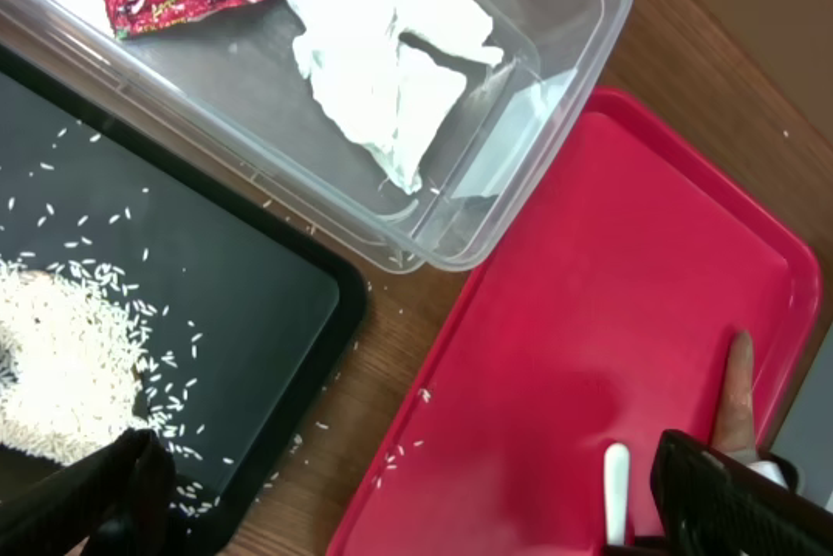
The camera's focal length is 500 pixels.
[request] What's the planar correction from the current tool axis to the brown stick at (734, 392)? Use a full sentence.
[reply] Aligning the claw with the brown stick at (734, 392) in the end effector's frame takes 25.8 centimeters to the right and 18.6 centimeters down.
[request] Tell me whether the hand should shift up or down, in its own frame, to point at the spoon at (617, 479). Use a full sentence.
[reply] For pointing at the spoon at (617, 479), the required vertical shift in the tool frame is down.
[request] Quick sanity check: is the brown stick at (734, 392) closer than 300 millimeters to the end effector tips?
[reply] no
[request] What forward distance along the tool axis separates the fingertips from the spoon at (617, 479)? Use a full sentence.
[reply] Only counting the approach direction, the spoon at (617, 479) is forward of the fingertip plane by 20.4 centimeters.
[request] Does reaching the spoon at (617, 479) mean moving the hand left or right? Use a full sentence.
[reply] The side of the gripper that the spoon at (617, 479) is on is the right.
